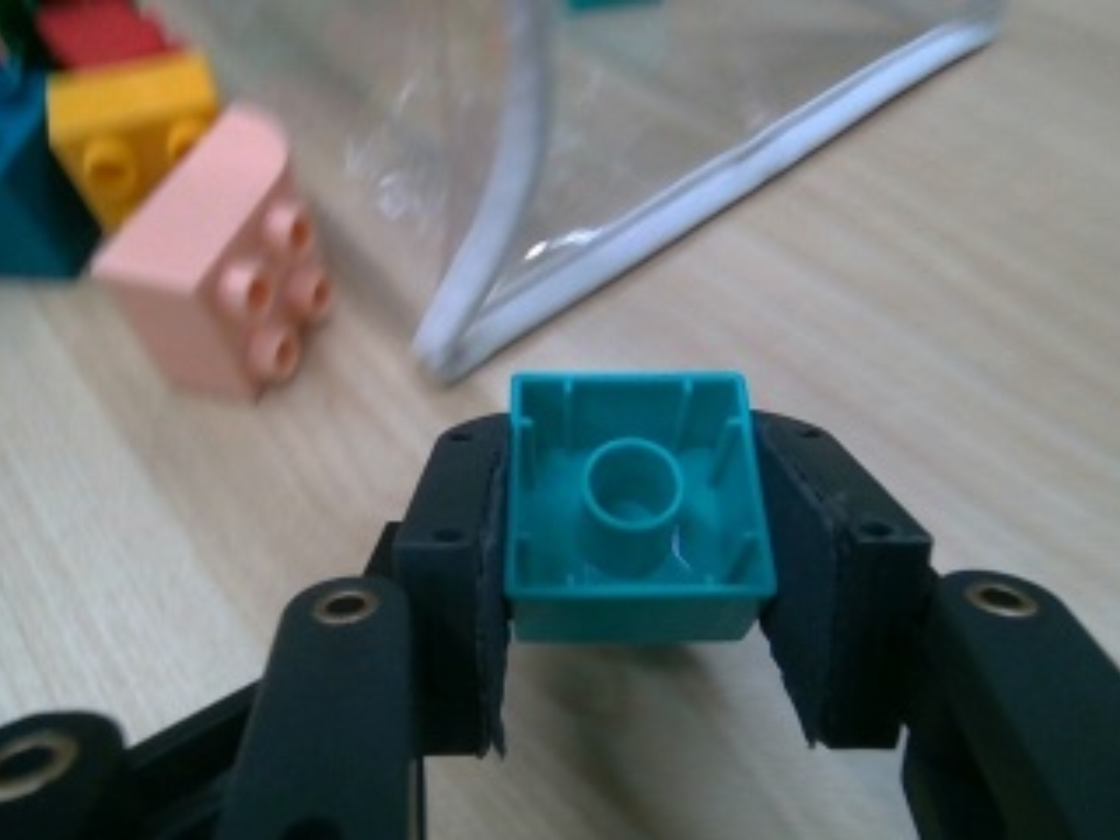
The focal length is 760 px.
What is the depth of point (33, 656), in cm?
12.0
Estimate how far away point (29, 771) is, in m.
0.053
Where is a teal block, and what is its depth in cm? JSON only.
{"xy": [614, 428], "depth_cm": 10.0}
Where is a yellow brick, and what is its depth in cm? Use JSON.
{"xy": [131, 113], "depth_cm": 14.9}
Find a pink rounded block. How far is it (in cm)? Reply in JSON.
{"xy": [208, 267], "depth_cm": 12.5}
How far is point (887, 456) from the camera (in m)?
0.142
